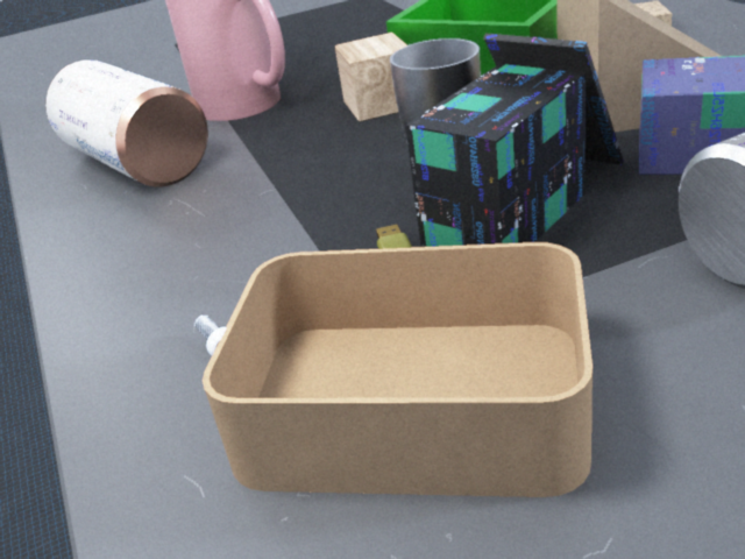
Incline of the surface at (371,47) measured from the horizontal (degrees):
0
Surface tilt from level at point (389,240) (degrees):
4
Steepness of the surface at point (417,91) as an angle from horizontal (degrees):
88
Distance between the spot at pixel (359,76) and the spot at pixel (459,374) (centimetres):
29.9
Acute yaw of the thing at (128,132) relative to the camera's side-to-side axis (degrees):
48
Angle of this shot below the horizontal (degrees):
33
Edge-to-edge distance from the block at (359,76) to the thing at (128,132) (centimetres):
10.7
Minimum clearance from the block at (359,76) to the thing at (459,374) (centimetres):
24.9
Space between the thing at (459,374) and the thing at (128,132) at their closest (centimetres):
20.1
